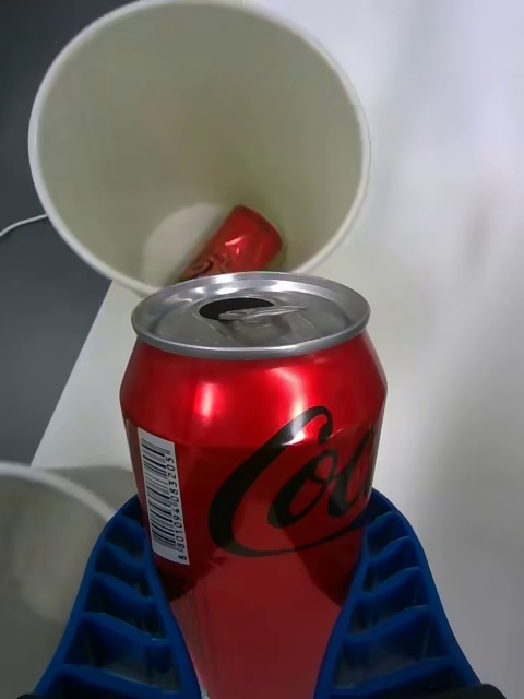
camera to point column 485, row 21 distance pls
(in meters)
around 0.598 meters

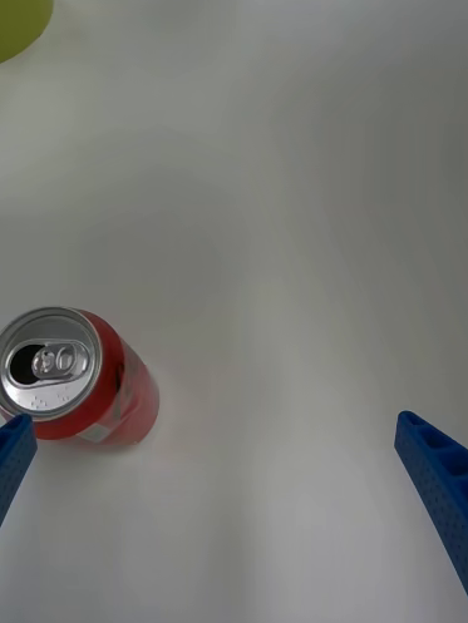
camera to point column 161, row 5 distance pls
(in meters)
around 0.475 meters

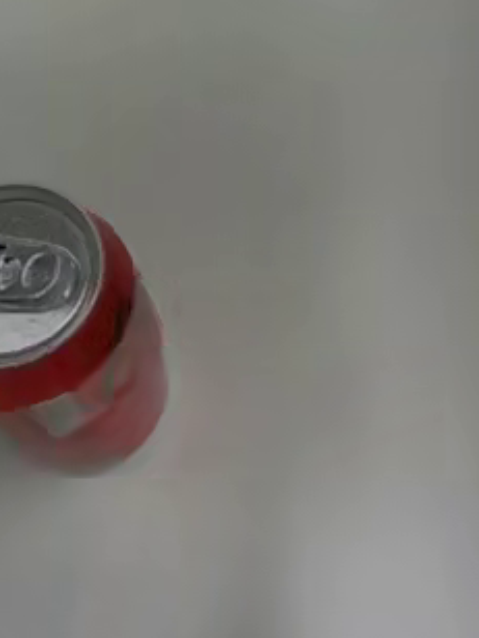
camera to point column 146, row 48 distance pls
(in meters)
around 0.399 meters

